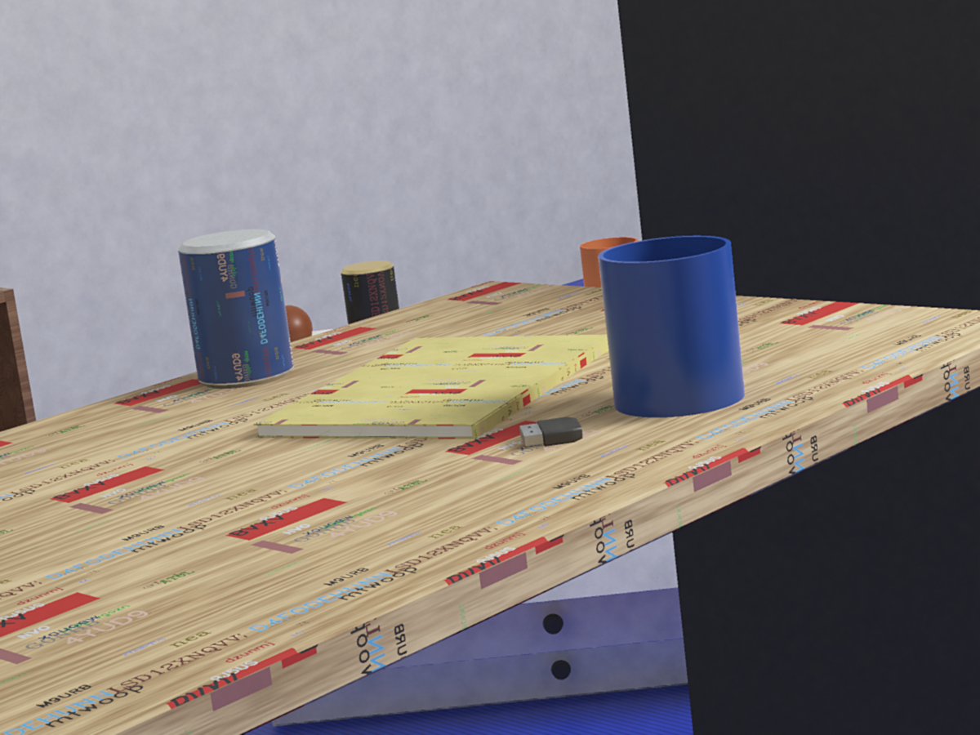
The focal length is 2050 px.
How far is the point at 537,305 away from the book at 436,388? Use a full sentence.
The point at 537,305 and the book at 436,388 are 31 cm apart.

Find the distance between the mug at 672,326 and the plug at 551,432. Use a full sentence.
The 3D distance between the mug at 672,326 and the plug at 551,432 comes to 10 cm.

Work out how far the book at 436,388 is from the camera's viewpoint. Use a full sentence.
The distance from the camera to the book at 436,388 is 143 cm.

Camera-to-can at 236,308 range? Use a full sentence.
The distance from the camera to the can at 236,308 is 153 cm.

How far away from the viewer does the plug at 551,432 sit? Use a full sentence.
The camera sees the plug at 551,432 at a depth of 128 cm.

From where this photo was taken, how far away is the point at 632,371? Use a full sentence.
The distance from the camera to the point at 632,371 is 132 cm.

